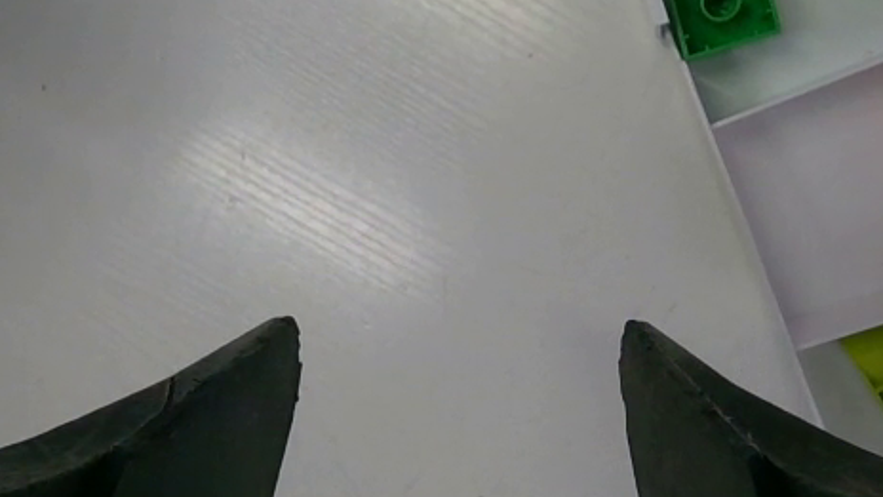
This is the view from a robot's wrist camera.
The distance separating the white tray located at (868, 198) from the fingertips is 18.8 centimetres.
